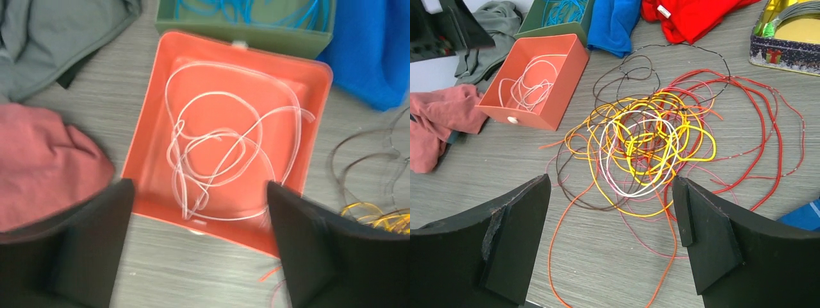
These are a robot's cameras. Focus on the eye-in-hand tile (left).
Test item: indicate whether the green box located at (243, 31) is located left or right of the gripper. Easy: right.
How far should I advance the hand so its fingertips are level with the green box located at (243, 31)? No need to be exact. 0.18 metres ahead.
